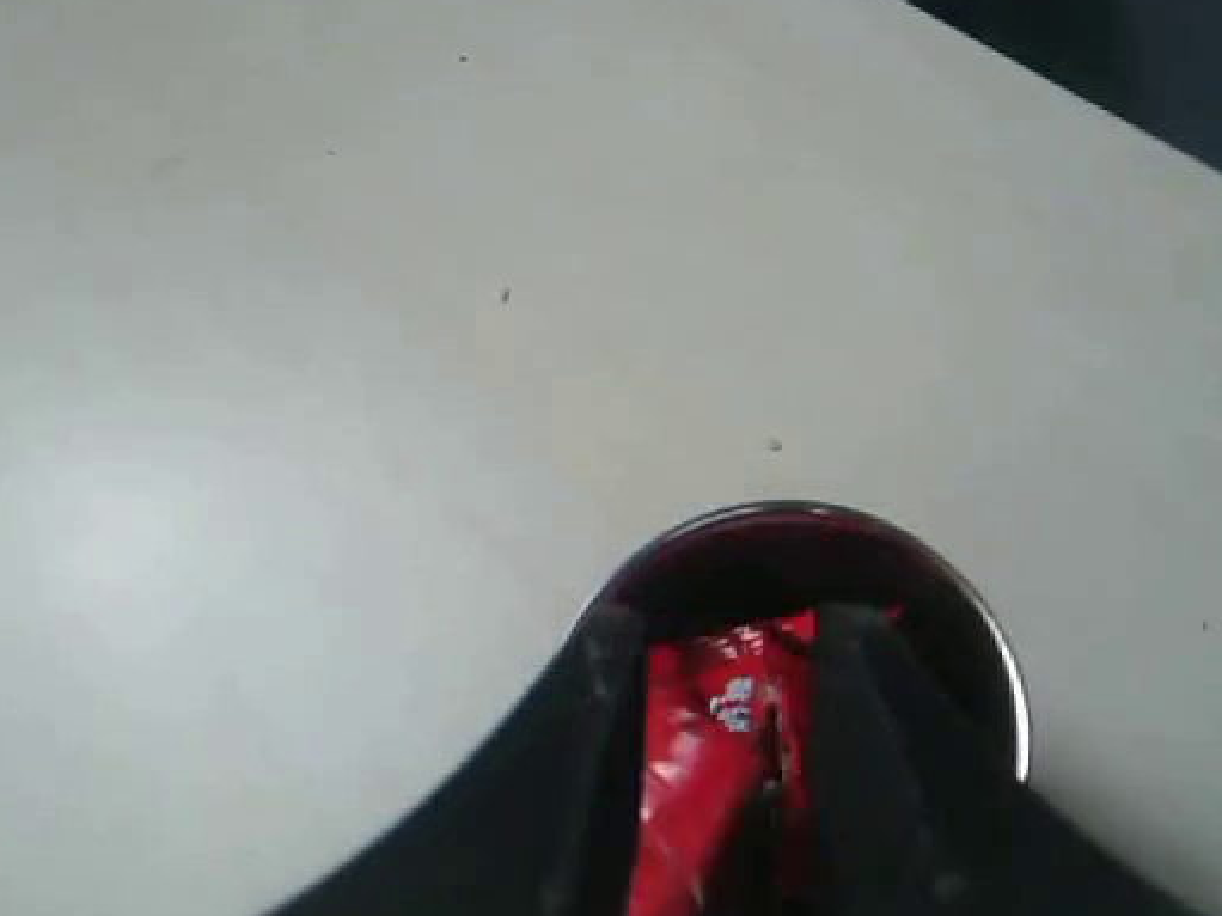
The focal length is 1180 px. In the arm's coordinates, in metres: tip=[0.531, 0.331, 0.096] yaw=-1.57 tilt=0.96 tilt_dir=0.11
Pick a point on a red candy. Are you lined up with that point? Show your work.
Red candy: pixel (699, 788)
Going straight down, the gripper lands at: (768, 779)
Offset right in the image: about -0.009 m
Offset up in the image: about -0.002 m
Image right, in the arm's axes = (cos(yaw), sin(yaw)) = (cos(-1.57), sin(-1.57)) = (0.001, -1.000)
Image up, in the arm's axes = (-sin(yaw), cos(yaw)) = (1.000, 0.001)
Move = offset right * image right + offset up * image up = -0.009 * (0.001, -1.000) + (-0.002) * (1.000, 0.001) = (-0.002, 0.009) m
Goal = tip + move = (0.531, 0.331) + (-0.002, 0.009) = (0.529, 0.340) m
Distance to move = sqrt((-0.002)^2 + 0.009^2) = 0.009 m
Lined up (within 0.02 m)? 0.009 < 0.02, so yes
